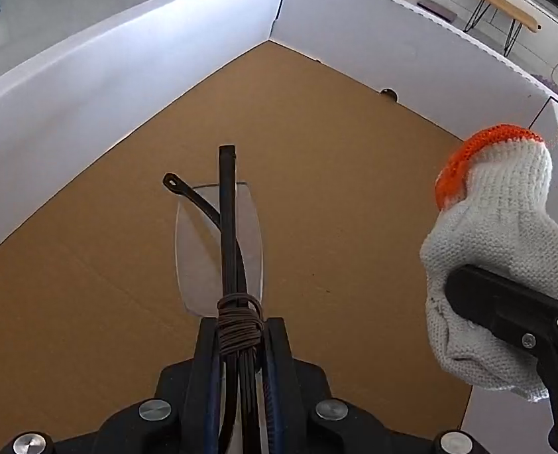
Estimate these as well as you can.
> Guess how far pixel (107, 378) is from the lens.
[A] 130 millimeters
[B] 187 millimeters
B
> How far is pixel (107, 378) from pixel (187, 445)?
[A] 33 millimeters
[B] 68 millimeters
[C] 141 millimeters
[D] 291 millimeters
C
> What is the Euclidean distance between pixel (71, 144) and pixel (545, 255)?
[A] 169 millimeters
[B] 258 millimeters
B
> Say which is more distant from the camera: pixel (96, 42) or pixel (191, 140).
[A] pixel (191, 140)
[B] pixel (96, 42)
A
> distance from camera to pixel (545, 255)?
[A] 55 millimeters
[B] 119 millimeters
[C] 12 millimeters
[D] 25 millimeters
B
> Need to know if pixel (37, 97) is further from the camera than pixel (187, 445).
[A] No
[B] Yes
B
> Let me know the depth of pixel (71, 144).
[A] 459 millimeters
[B] 232 millimeters
B
